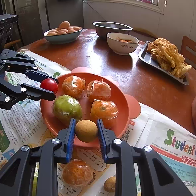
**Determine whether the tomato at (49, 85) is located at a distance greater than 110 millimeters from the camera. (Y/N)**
Y

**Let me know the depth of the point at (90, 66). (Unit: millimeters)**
271 millimeters

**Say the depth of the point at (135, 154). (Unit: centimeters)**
7.0 centimeters

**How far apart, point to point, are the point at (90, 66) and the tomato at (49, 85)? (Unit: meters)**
0.157 meters

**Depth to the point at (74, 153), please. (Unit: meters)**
0.132 meters

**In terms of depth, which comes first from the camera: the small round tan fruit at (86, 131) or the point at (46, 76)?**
The small round tan fruit at (86, 131)

